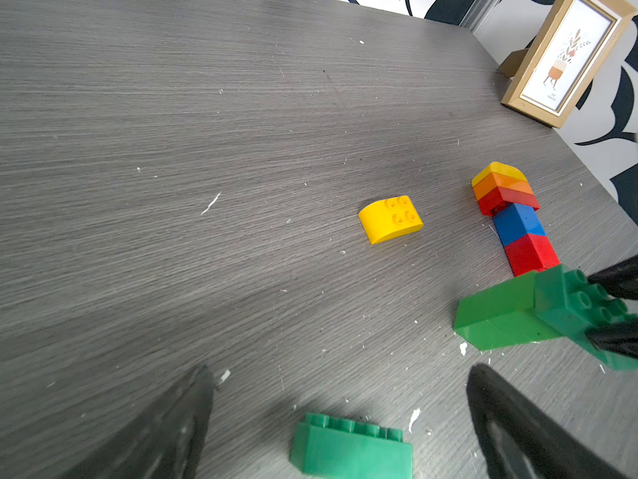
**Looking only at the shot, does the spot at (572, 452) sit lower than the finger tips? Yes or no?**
yes

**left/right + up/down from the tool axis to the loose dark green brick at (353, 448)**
0.9 cm right, 7.1 cm down

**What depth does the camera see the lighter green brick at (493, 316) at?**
20.2 cm

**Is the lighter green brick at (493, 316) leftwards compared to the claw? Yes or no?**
no

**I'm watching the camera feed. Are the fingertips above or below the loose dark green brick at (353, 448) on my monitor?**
above

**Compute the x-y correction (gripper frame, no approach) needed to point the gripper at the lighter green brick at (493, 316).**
11.8 cm right, 5.7 cm down

